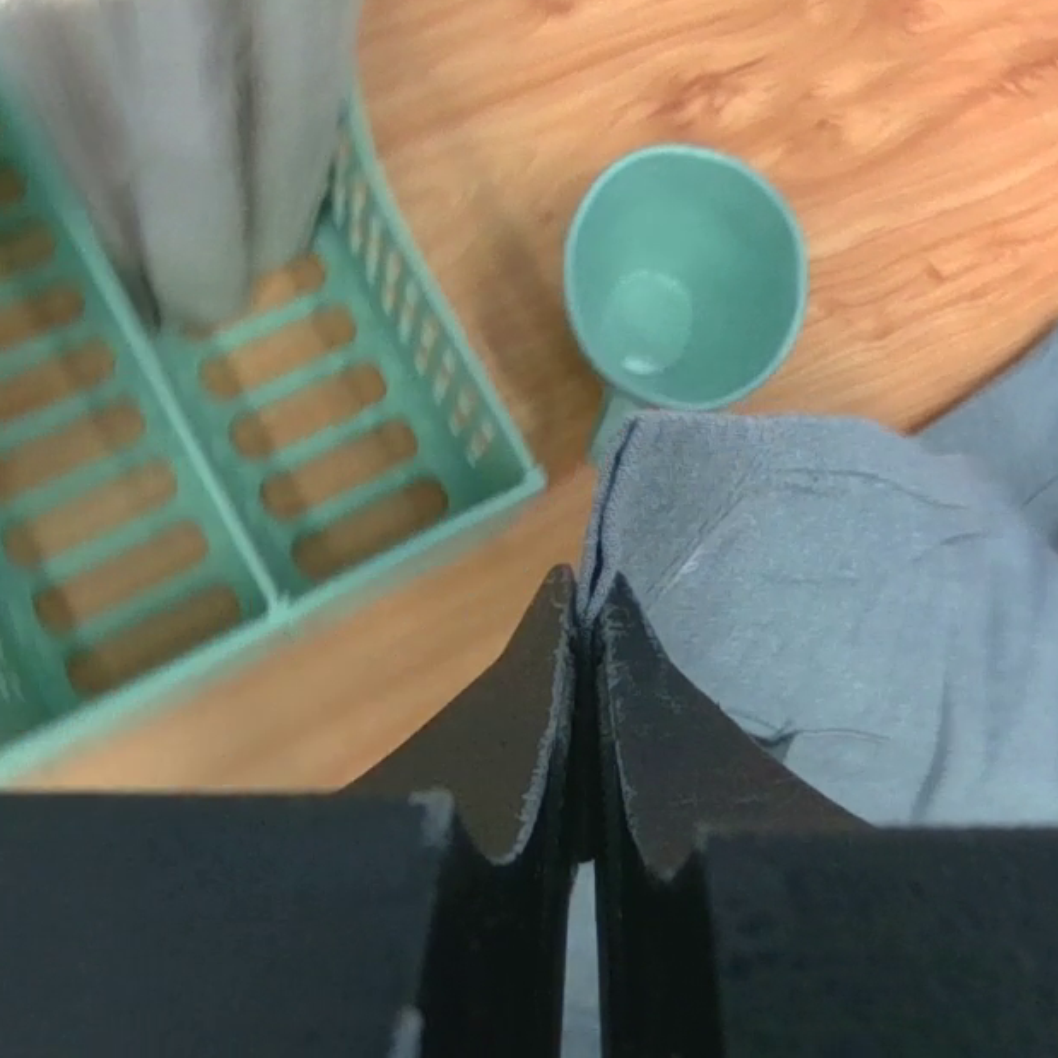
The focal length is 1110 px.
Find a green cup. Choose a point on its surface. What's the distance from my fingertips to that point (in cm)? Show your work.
Where the fingertips would meet: at (587, 595), depth ≈ 14.9 cm
Green cup: at (684, 284), depth ≈ 43.4 cm
Forward = object depth − fingertip depth = 43.4 − 14.9 = 28.5 cm
Right of the fingertips ≈ 3.6 cm
Down from the fingertips ≈ -8.5 cm
Distance = √(forward² + right² + down²) = √(28.5² + 3.6² + (-8.5)²) = 30.0 cm
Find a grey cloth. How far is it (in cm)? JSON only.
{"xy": [923, 623], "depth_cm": 41.8}
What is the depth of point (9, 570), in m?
0.360
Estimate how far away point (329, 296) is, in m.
0.404
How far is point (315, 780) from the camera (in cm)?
37.6
